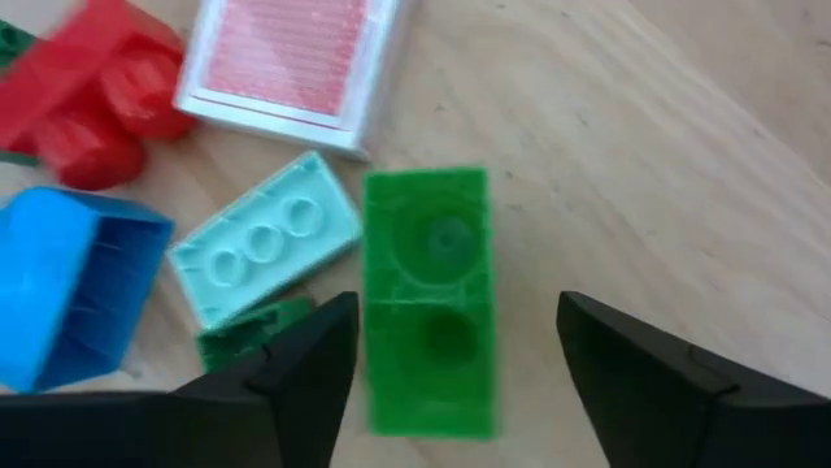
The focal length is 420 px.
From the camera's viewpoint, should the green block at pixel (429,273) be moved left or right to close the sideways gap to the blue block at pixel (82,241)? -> left
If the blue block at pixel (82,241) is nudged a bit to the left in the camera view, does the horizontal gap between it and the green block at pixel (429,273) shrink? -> no
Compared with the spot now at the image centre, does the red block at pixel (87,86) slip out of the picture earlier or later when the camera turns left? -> later
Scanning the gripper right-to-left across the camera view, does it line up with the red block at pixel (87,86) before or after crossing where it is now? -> after
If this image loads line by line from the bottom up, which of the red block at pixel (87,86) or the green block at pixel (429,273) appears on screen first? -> the green block
